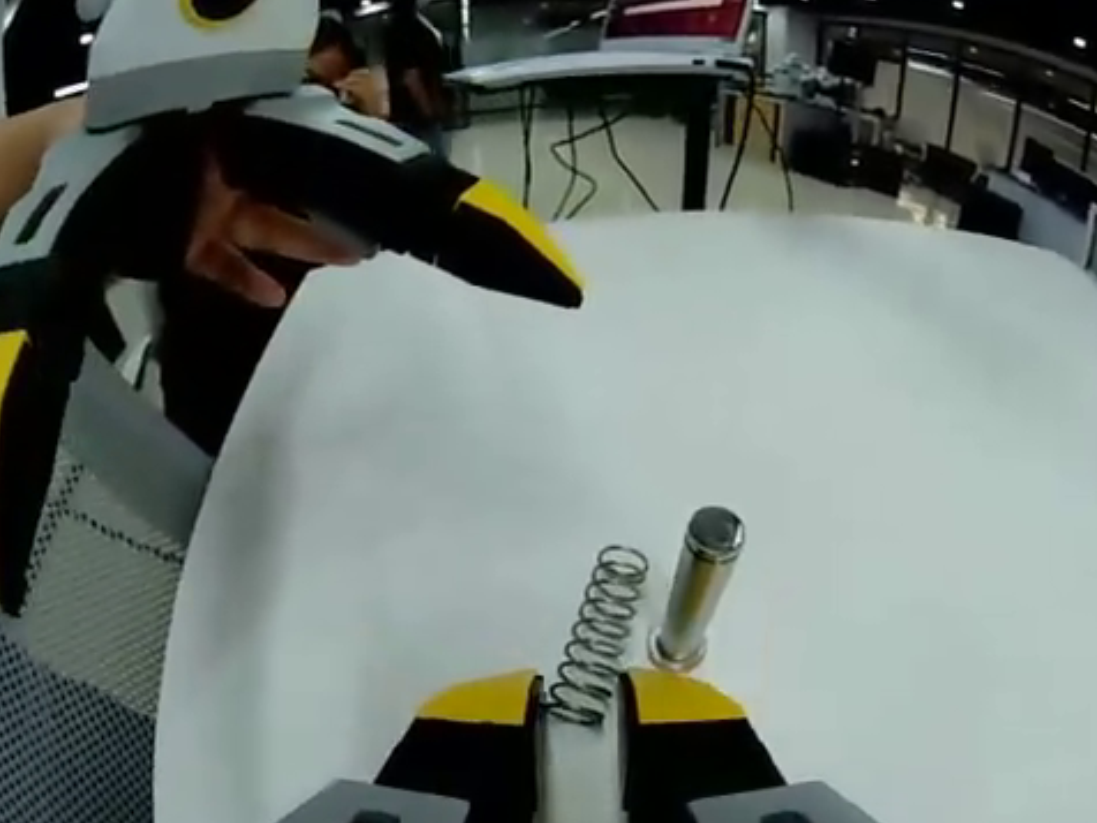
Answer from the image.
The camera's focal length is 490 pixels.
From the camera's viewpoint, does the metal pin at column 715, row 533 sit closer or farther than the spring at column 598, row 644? closer
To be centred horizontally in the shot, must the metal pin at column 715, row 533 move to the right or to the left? left
